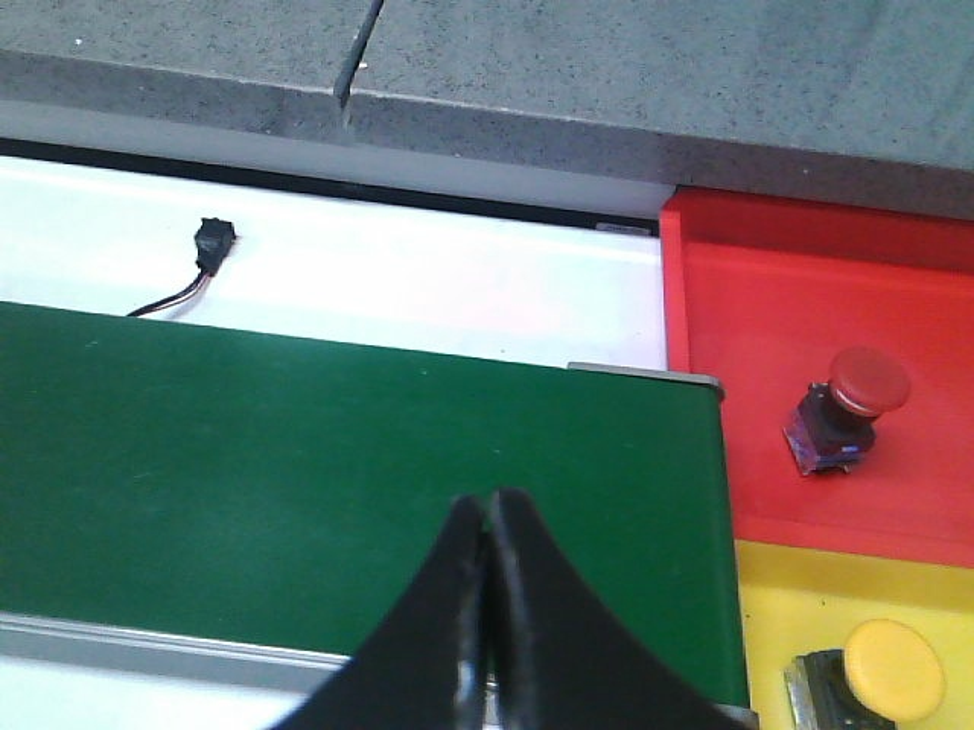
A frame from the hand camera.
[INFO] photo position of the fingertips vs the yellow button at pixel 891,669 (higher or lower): higher
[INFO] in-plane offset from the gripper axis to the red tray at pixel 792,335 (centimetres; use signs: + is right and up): (+19.4, -9.2)
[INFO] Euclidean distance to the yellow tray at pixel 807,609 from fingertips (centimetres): 32.3
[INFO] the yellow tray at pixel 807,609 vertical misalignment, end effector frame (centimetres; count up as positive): -18.5
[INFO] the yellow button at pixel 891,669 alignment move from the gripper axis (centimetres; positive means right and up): (+15.2, -14.5)
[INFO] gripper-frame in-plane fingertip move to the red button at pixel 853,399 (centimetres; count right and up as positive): (+17.6, -8.2)
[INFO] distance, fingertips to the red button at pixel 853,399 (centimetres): 30.9
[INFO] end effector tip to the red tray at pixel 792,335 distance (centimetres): 42.1
